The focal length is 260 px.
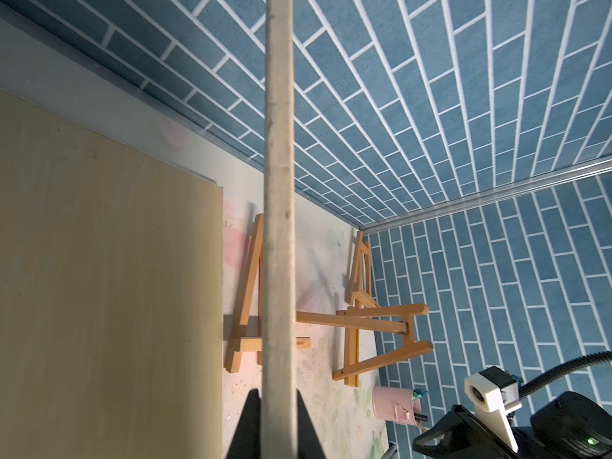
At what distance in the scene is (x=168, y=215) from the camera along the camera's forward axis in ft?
1.18

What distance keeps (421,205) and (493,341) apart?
1.456ft

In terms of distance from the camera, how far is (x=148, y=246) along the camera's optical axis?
32.4 centimetres

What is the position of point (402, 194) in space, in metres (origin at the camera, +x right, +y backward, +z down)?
(0.291, -0.851, -0.095)

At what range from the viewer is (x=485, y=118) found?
56.1 cm

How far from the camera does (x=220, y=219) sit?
442mm

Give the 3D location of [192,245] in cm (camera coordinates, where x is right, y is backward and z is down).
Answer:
(-18.0, -38.1, 2.4)

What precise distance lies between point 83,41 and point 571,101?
795 millimetres

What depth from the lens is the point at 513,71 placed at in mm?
462

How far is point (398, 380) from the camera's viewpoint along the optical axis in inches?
37.43

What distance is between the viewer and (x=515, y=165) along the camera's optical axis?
757mm

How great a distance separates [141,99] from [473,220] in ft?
3.26

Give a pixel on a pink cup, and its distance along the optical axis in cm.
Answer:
(394, 402), 80.0 cm

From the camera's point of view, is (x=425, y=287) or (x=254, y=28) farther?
(x=425, y=287)

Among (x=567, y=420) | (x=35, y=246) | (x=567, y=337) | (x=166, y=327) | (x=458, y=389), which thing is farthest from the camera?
(x=458, y=389)

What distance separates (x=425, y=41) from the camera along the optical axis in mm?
393

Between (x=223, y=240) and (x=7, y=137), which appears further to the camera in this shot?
(x=223, y=240)

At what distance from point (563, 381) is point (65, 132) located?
1.17 m

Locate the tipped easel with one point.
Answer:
(371, 330)
